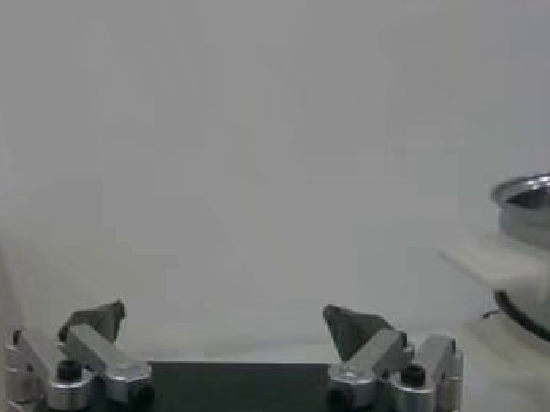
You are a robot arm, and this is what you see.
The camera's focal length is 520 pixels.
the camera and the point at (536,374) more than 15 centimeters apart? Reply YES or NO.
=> YES
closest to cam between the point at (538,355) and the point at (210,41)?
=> the point at (538,355)
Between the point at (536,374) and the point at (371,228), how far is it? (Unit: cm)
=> 36.1 centimeters
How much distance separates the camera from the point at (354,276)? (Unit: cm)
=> 68.5 centimeters
